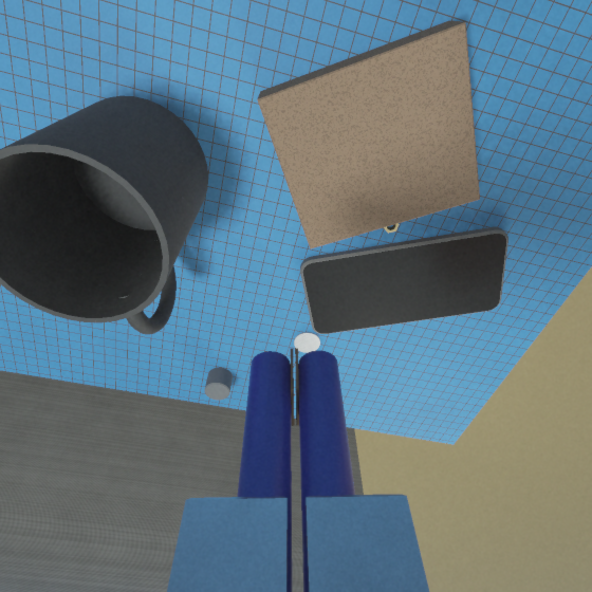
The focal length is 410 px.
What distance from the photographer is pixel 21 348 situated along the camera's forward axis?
0.367 meters

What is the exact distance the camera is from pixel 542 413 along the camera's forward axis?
1789 millimetres

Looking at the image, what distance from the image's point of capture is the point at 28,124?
0.258m

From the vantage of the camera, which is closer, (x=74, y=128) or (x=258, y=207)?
(x=74, y=128)

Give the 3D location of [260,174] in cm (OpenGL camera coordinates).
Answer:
(-2.4, 8.1, -27.7)

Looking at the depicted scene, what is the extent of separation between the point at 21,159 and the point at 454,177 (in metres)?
0.235

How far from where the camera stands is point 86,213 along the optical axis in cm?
27.3

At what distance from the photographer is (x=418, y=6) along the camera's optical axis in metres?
0.224

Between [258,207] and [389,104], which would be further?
[258,207]

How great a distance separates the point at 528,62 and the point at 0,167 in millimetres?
283

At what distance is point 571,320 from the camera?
4.898 ft

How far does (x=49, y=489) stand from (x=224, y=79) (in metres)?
0.597

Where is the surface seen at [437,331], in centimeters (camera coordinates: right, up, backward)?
(12.2, -3.0, -35.6)

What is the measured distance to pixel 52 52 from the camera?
0.236 metres

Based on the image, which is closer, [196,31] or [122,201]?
[196,31]

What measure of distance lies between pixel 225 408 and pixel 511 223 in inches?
23.58

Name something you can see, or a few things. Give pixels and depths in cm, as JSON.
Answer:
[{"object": "cylinder", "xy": [218, 384], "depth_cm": 36.4}, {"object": "mug", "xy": [92, 220], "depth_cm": 27.5}, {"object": "phone", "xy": [406, 280], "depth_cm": 31.6}, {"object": "coin", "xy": [307, 341], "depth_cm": 36.0}, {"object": "box", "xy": [377, 135], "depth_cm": 23.6}]

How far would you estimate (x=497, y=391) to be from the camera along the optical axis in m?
1.708
